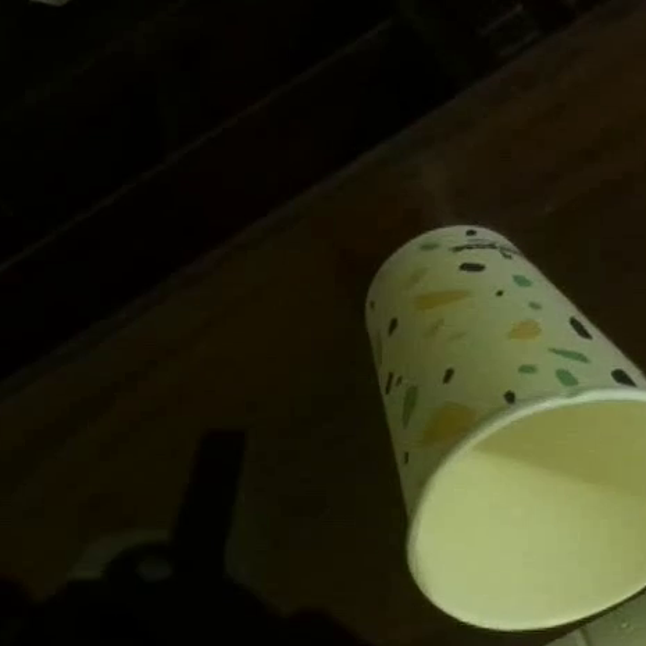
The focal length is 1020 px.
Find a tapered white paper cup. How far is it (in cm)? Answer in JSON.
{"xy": [559, 461], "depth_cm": 32.3}
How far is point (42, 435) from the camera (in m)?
0.355
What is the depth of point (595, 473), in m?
0.312
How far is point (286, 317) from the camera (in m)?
0.348
